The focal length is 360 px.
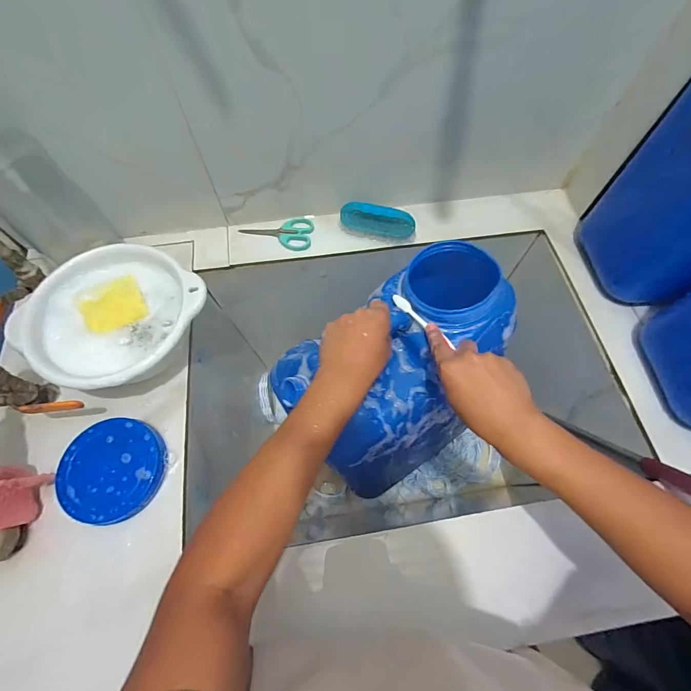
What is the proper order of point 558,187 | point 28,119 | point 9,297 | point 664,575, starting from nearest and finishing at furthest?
point 664,575 < point 28,119 < point 9,297 < point 558,187

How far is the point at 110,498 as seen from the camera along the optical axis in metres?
0.420

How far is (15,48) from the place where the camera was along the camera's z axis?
1.222ft

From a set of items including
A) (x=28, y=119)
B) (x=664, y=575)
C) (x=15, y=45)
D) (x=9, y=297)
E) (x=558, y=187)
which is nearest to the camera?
(x=664, y=575)

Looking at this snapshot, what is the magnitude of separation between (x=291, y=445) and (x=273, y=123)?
1.353 ft

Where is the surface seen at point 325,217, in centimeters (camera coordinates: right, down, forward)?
(-3.4, -22.0, 62.2)

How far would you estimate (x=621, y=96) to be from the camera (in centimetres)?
52.0

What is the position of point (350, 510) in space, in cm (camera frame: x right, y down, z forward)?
(1.1, 36.7, 80.4)

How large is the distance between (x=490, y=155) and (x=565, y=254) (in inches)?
8.00

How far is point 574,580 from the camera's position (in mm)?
405

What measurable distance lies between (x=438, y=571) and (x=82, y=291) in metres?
0.570

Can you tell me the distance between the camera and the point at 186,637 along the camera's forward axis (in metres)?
0.223

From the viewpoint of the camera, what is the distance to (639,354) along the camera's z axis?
20.20 inches

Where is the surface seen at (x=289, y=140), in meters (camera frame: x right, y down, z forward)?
(-0.077, -0.282, 0.499)

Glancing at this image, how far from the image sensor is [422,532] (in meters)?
0.414

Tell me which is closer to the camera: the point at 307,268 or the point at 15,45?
the point at 15,45

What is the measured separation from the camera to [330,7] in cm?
39.1

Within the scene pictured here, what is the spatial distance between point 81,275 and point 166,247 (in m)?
0.133

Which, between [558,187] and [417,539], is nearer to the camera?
[417,539]

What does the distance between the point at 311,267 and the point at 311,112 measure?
235 mm

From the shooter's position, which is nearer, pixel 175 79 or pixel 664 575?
pixel 664 575

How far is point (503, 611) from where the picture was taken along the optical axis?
1.291 ft

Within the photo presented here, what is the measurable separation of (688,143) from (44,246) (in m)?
0.819
